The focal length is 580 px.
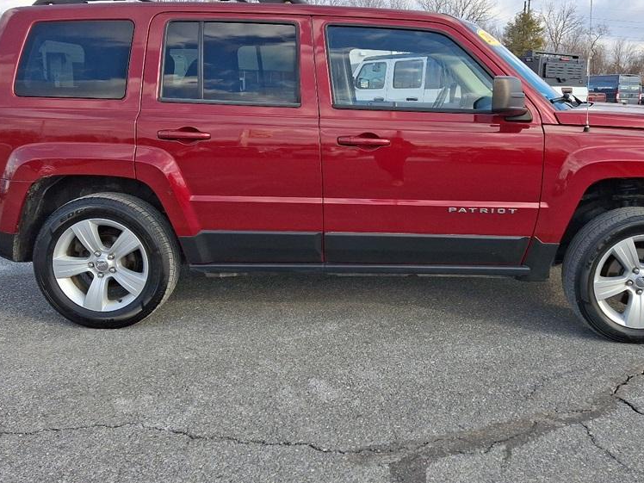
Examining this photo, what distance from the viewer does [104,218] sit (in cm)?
359

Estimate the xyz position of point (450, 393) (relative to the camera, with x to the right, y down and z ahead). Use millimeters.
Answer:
(636, 744, 2866)

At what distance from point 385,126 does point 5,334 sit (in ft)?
8.58

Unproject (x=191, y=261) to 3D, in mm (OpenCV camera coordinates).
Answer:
(-802, 118, 3667)

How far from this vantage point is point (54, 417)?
2.77 m

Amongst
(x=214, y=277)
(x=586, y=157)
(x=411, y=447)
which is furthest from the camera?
(x=214, y=277)

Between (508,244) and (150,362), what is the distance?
2147mm

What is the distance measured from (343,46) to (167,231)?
156 cm

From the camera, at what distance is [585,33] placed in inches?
2315

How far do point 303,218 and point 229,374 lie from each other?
0.98 m

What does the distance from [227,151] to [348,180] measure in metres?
0.72

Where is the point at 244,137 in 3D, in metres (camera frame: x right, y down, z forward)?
(-0.45, -0.61, 3.37)

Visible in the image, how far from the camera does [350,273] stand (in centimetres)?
361

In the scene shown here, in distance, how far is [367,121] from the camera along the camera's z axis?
332 cm

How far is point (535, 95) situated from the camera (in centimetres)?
331

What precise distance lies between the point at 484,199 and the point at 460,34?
1.00 m

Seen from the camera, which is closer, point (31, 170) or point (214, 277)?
point (31, 170)

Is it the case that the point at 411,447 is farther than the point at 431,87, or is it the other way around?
the point at 431,87

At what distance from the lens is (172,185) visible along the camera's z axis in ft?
11.4

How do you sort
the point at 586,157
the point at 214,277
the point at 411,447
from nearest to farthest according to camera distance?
the point at 411,447, the point at 586,157, the point at 214,277

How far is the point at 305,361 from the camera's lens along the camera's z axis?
3240 millimetres

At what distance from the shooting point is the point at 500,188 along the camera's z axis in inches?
130

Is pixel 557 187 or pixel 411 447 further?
pixel 557 187
